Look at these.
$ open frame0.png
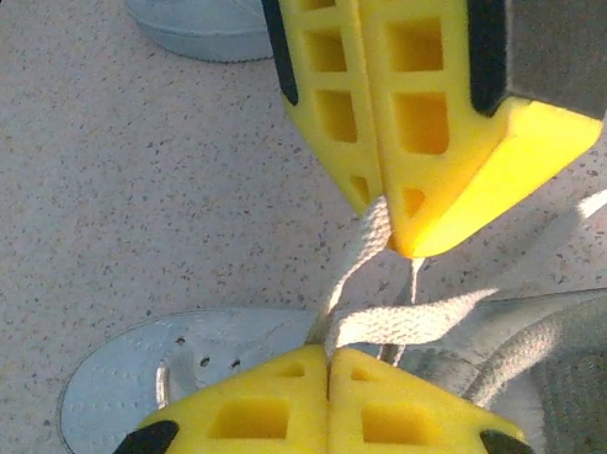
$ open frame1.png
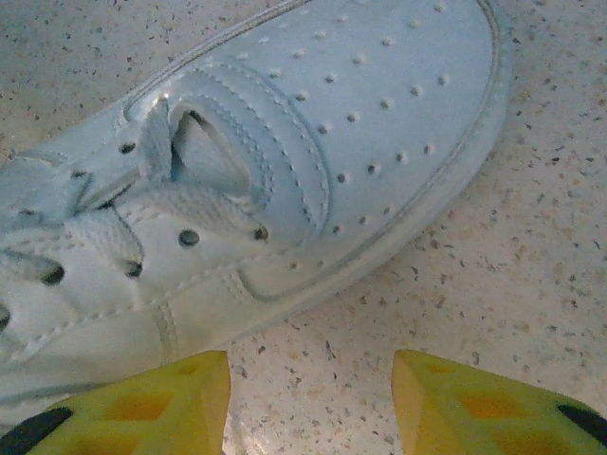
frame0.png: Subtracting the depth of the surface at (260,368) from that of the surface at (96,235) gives twenty-two centimetres.
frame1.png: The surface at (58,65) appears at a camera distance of seventeen centimetres.
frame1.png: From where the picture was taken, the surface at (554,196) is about thirteen centimetres away.
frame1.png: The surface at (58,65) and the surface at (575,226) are twenty-two centimetres apart.
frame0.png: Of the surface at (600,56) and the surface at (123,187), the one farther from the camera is the surface at (123,187).
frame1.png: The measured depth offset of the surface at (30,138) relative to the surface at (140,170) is eight centimetres.
